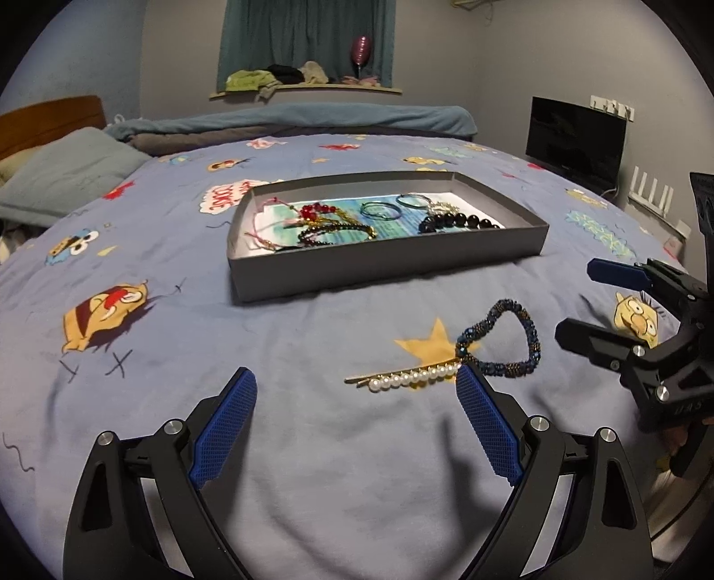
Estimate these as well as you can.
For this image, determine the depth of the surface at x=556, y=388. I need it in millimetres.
roughly 130 mm

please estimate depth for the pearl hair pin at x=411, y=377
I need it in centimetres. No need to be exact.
roughly 14 cm

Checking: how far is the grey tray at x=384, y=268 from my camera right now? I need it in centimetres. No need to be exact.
roughly 19 cm

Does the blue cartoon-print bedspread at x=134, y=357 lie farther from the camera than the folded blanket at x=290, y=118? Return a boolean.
false

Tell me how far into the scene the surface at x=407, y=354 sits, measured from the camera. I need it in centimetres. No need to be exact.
roughly 15 cm

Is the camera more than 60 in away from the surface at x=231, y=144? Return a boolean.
false

